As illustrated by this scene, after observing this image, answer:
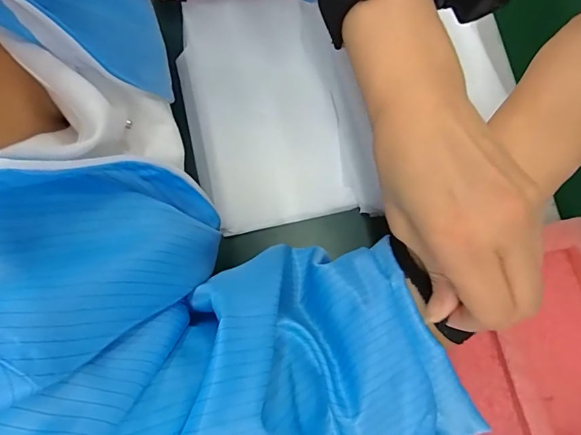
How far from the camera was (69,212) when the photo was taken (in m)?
0.201

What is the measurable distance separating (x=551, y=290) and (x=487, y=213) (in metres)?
0.202

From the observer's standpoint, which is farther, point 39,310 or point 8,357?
point 39,310

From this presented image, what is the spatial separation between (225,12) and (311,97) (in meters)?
0.116

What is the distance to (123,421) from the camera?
171mm

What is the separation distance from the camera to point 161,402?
182 mm

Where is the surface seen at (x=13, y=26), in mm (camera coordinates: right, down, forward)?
(-124, -87, 200)

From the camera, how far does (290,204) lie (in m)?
0.363

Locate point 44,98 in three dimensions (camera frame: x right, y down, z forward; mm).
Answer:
(-126, -62, 228)

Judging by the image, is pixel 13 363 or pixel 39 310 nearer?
pixel 13 363

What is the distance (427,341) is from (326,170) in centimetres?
17.7

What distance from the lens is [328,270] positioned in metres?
0.265

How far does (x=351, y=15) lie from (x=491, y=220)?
12.8cm

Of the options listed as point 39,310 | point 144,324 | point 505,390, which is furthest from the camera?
point 505,390

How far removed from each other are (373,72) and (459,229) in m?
0.095

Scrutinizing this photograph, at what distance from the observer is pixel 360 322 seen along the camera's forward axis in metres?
0.236

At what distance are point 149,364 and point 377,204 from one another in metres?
0.216

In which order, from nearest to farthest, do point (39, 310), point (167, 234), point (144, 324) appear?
point (39, 310) < point (144, 324) < point (167, 234)

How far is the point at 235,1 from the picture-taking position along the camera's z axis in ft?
1.295

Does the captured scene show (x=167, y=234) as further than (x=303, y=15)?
No

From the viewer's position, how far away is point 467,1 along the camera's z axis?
8.85 inches

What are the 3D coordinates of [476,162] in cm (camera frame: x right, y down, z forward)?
(8.3, -2.4, 17.9)

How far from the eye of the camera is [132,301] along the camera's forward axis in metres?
0.204
